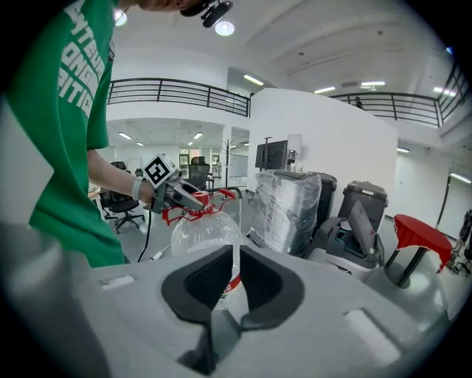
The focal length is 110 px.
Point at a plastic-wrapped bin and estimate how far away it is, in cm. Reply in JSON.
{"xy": [287, 197], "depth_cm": 96.4}
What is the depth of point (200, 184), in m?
2.10
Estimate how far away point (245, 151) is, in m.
6.58
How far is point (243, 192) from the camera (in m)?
4.23
